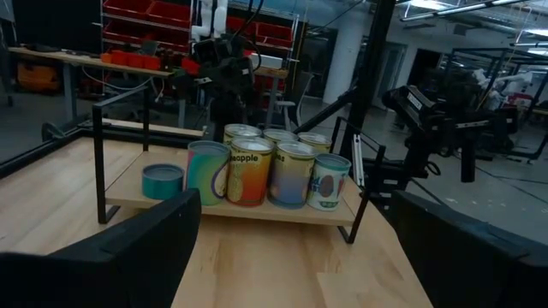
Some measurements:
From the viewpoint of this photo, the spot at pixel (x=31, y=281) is 1.5 in away.
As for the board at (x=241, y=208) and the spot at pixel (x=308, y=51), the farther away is the spot at pixel (x=308, y=51).
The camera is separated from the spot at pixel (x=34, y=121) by 110.4 in.
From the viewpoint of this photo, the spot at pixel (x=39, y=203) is 16.8 in away.
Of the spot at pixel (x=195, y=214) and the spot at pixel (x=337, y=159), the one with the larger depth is the spot at pixel (x=337, y=159).
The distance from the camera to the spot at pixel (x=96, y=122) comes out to 13.8 in.
